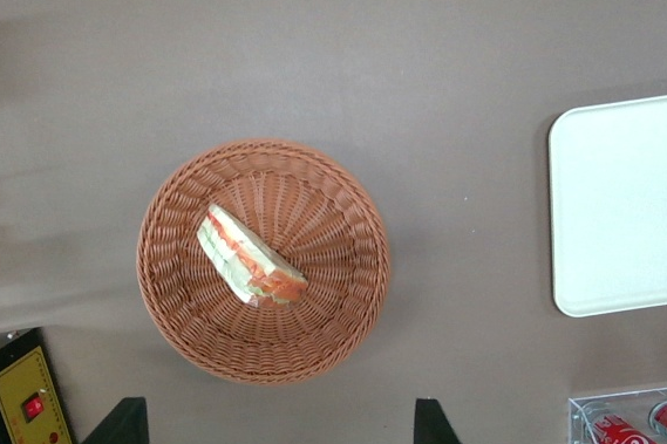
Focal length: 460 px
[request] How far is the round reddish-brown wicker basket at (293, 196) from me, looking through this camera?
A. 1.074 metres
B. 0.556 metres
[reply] B
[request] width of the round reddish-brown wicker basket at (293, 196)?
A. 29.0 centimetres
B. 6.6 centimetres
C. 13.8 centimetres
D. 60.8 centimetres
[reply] A
